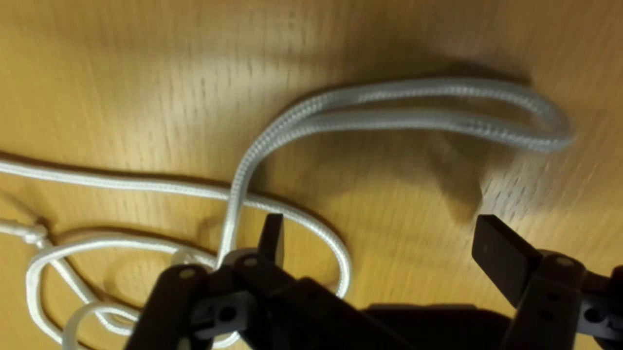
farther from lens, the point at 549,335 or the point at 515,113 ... The point at 515,113.
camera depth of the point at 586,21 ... 12.0 centimetres.
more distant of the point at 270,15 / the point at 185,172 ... The point at 185,172.
